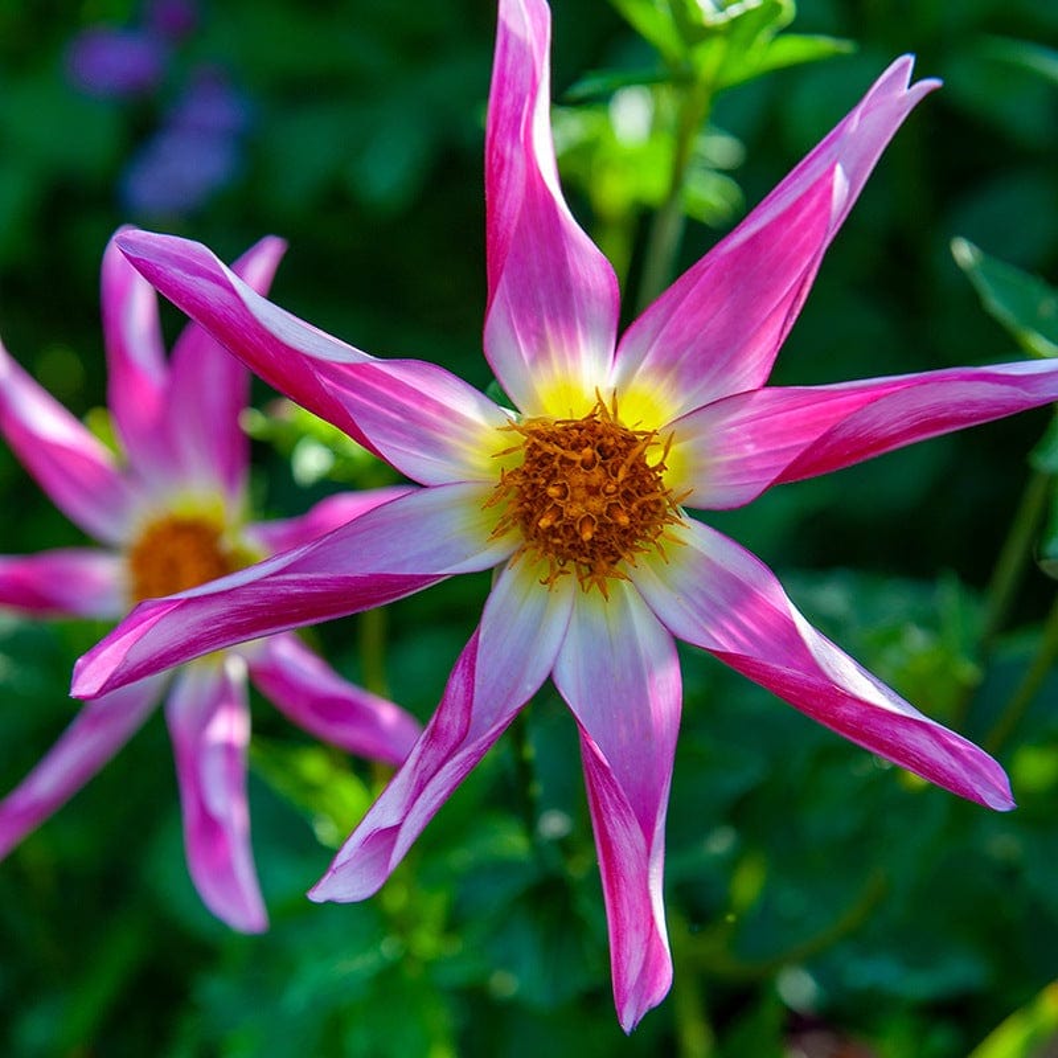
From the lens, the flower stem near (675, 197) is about 0.326 meters away.
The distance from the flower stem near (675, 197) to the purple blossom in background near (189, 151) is 0.206 meters.
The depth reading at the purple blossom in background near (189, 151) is 0.503 meters.
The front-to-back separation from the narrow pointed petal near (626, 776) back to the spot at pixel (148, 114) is 0.281 meters.
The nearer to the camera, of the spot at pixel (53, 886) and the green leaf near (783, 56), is the green leaf near (783, 56).
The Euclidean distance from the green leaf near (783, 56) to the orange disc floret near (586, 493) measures 0.070 meters.
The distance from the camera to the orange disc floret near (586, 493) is 0.290 meters.
